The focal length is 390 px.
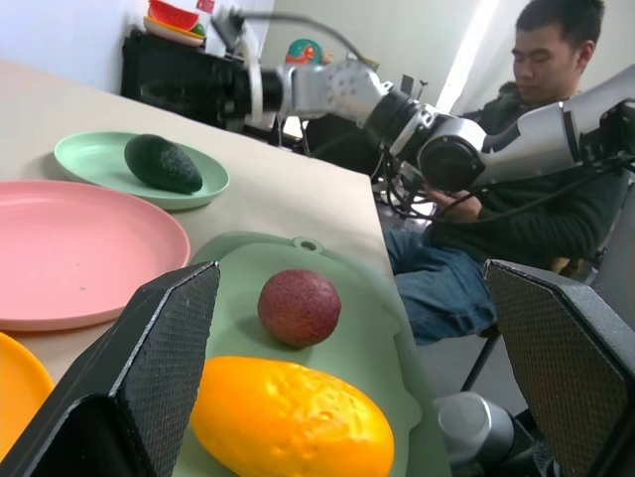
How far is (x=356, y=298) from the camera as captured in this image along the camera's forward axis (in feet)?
1.207

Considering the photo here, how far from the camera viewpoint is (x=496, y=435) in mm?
382

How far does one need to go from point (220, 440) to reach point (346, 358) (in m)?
0.138

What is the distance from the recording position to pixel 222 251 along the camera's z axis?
0.365 meters

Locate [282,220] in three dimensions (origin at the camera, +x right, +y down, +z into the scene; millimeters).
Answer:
(-45, -25, 476)

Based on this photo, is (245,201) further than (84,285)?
Yes

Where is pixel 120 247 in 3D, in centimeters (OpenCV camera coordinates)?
(-16.7, 0.6, 32.5)

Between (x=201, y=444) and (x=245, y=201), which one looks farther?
(x=245, y=201)

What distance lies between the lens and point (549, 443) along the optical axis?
7.7 cm

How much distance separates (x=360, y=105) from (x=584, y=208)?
0.722m

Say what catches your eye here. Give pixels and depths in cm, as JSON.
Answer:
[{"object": "pebbly mango", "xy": [293, 417], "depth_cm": 18.0}, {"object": "soft sage mat", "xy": [371, 328], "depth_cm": 33.6}]

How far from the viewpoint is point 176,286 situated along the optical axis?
76 mm

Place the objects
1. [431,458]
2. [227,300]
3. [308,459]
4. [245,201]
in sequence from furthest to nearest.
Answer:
[245,201] → [227,300] → [431,458] → [308,459]

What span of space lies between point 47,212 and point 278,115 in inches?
9.99

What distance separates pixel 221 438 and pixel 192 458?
3.7 cm

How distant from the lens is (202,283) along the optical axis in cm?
9.2

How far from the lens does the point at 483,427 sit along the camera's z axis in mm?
382

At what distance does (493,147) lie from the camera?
405 mm
